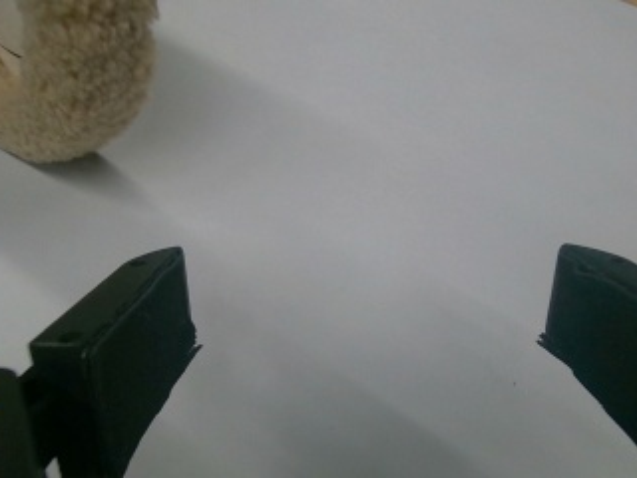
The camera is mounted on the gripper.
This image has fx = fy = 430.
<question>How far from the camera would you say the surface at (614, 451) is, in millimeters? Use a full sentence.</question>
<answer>The surface at (614, 451) lies at roughly 131 mm from the camera.</answer>
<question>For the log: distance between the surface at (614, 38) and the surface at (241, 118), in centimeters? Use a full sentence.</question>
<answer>A straight line from the surface at (614, 38) to the surface at (241, 118) would be 28.1 cm long.</answer>
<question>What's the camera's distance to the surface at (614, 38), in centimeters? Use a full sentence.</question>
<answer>The z-distance from the camera to the surface at (614, 38) is 30.0 cm.</answer>
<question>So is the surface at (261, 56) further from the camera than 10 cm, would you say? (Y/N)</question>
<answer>Y.</answer>
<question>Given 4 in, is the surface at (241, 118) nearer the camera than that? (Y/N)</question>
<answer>N.</answer>
